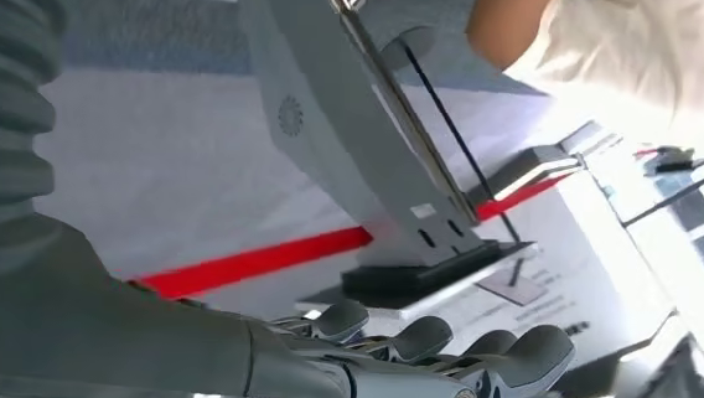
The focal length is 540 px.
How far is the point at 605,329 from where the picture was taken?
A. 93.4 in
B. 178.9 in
B
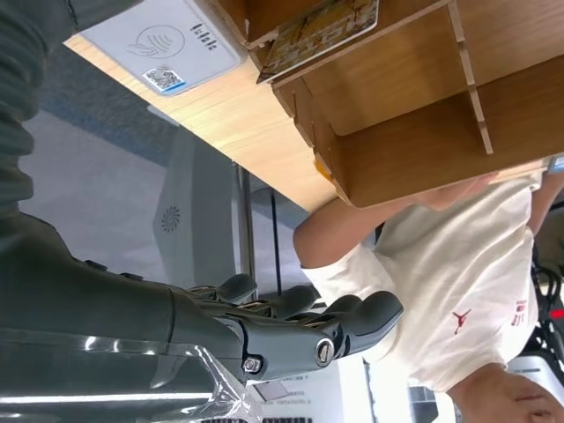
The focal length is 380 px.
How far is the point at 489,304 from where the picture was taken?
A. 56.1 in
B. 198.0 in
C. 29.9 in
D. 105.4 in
C
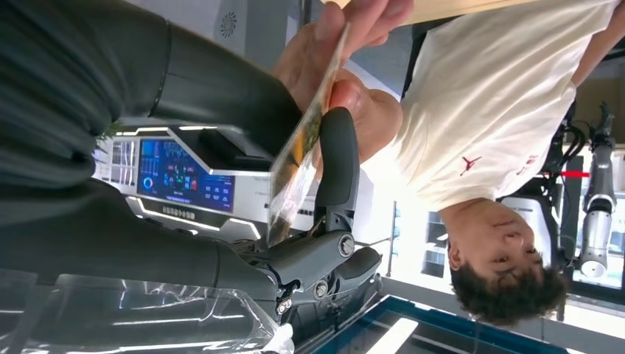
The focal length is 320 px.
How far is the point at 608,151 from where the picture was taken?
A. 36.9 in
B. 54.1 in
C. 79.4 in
B
